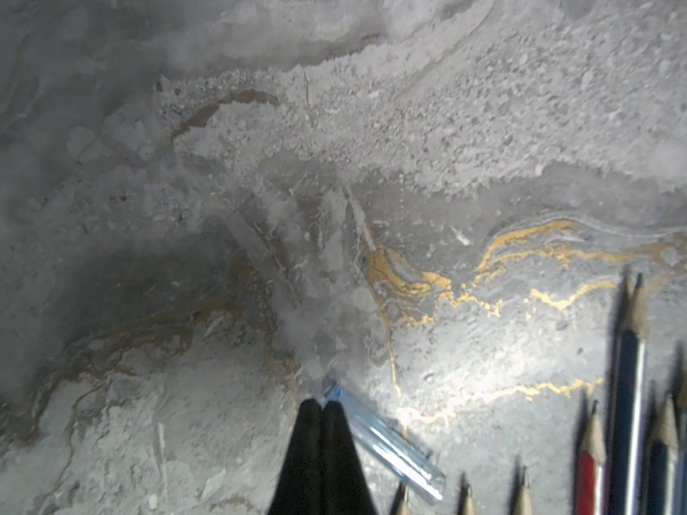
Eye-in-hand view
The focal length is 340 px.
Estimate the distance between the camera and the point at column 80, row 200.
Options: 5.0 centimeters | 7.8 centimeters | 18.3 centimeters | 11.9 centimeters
11.9 centimeters
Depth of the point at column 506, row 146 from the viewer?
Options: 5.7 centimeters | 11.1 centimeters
11.1 centimeters
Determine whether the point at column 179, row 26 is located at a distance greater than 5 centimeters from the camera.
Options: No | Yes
Yes
